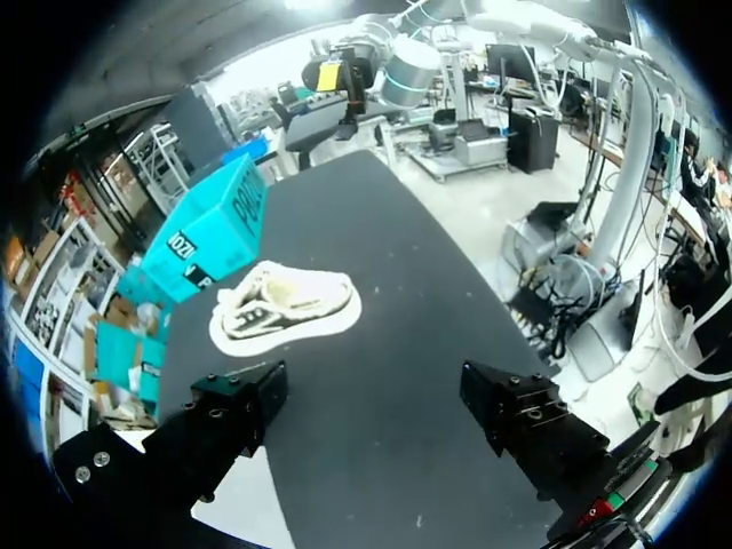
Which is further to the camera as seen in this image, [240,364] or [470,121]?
[470,121]

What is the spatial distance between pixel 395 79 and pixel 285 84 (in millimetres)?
4826

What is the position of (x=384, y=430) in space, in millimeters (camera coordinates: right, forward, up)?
(14, 238, -170)

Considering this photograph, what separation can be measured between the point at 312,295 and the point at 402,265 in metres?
0.147

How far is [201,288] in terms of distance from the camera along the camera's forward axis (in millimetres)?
483

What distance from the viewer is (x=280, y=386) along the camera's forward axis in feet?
0.310

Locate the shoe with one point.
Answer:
[286,302]

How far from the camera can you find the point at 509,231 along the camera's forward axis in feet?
3.190

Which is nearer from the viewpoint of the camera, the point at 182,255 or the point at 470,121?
the point at 182,255

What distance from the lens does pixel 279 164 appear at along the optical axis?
1.317 m

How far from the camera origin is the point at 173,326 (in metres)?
0.438

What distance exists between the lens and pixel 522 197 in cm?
150.6

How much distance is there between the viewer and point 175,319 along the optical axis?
17.75 inches

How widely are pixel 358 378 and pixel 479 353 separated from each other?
15.4 centimetres

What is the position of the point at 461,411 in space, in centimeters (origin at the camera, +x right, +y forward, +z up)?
(9.9, 23.1, -14.6)

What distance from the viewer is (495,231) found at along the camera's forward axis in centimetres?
133.2

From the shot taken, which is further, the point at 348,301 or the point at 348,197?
the point at 348,197

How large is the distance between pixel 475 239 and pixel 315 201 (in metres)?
1.053
